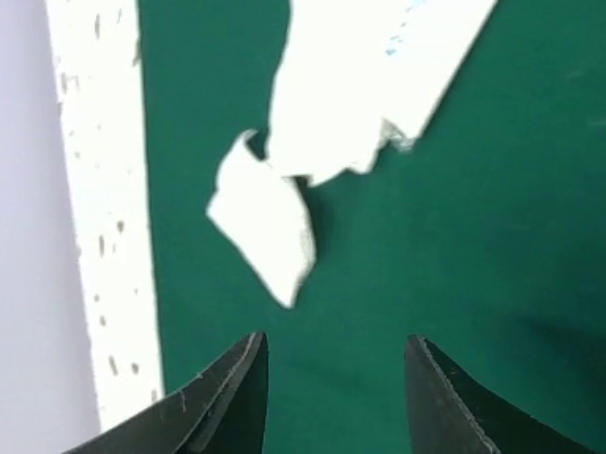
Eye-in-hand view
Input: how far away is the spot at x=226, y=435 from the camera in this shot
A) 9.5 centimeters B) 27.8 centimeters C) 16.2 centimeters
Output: A) 9.5 centimeters
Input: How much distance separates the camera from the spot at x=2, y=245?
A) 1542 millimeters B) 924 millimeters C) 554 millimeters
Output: C) 554 millimeters
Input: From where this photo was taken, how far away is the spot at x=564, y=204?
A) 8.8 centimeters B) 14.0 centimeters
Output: B) 14.0 centimeters
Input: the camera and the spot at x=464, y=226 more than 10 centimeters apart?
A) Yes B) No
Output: A) Yes
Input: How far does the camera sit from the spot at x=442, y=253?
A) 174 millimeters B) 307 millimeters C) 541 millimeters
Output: A) 174 millimeters
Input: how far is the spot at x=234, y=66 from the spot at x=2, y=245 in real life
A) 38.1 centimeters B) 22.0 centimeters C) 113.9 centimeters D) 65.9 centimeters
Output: A) 38.1 centimeters
